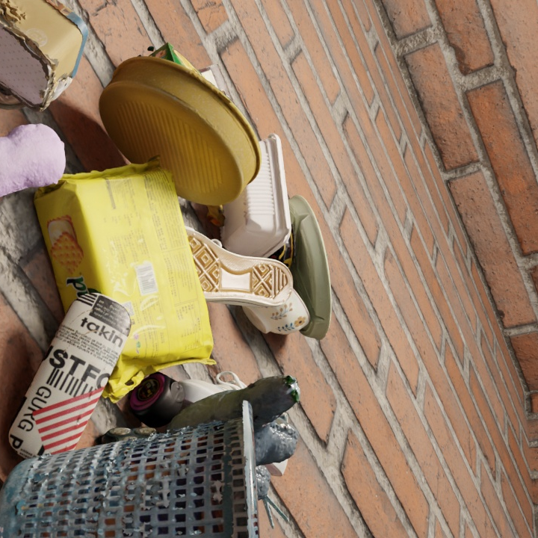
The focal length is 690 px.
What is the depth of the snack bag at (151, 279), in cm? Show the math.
Edges: (64, 174), (127, 394)
Physical span ≈ 24.4 cm
Apparent span = √((127 − 64)² + (394 − 174)²) = 229 px
Depth = focal length × physical span / apparent span = 690 × 24.4 / 229 = 73.5 cm
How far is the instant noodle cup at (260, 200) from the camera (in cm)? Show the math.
Edges: (270, 134), (269, 256)
Physical span ≈ 18.1 cm
Apparent span = √((270 − 269)² + (256 − 134)²) = 122 px
Depth = focal length × physical span / apparent span = 690 × 18.1 / 122 = 102.4 cm
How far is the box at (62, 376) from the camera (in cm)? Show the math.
Edges: (108, 296), (26, 458)
Physical span ≈ 16.4 cm
Apparent span = √((108 − 26)² + (458 − 296)²) = 182 px
Depth = focal length × physical span / apparent span = 690 × 16.4 / 182 = 62.2 cm
